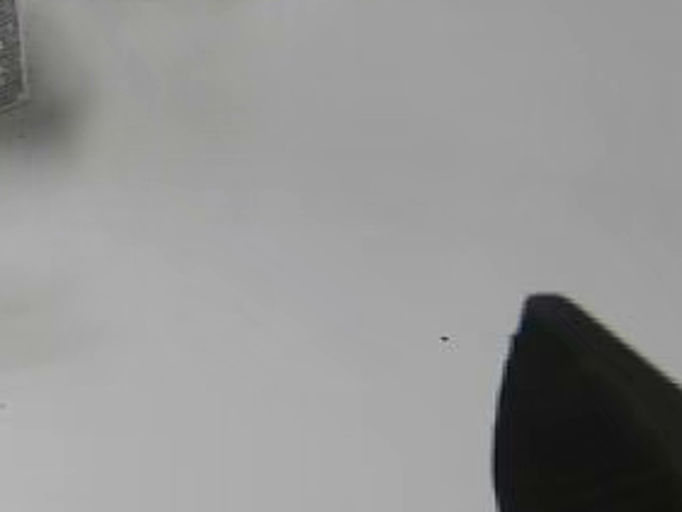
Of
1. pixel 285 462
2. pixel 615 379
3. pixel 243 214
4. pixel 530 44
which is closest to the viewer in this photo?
pixel 615 379

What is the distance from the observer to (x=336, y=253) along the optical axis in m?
0.385

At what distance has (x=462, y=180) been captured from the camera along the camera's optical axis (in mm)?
408

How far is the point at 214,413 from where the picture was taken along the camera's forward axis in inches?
13.75

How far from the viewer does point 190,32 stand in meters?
0.431

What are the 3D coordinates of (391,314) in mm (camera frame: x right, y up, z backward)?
(15, -18, -375)

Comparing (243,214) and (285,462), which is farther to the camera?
(243,214)

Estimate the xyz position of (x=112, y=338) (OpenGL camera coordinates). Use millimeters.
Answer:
(-69, -25, -358)

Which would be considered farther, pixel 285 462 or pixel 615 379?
pixel 285 462

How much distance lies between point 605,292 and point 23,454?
7.33 inches

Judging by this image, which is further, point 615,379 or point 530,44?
point 530,44

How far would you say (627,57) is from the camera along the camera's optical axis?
450 mm

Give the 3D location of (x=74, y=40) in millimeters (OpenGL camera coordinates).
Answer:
(-97, 78, -422)

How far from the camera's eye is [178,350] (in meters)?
0.359

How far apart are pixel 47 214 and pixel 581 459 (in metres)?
0.299

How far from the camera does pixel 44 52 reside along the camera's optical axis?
1.370 feet

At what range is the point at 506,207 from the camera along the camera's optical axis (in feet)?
1.326

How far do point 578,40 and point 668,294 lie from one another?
0.363ft

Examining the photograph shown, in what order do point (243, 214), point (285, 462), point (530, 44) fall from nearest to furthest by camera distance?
point (285, 462)
point (243, 214)
point (530, 44)

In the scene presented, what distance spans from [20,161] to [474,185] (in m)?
0.153

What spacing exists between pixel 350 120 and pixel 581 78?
88 millimetres

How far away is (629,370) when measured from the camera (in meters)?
0.106

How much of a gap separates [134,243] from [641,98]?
0.627 feet
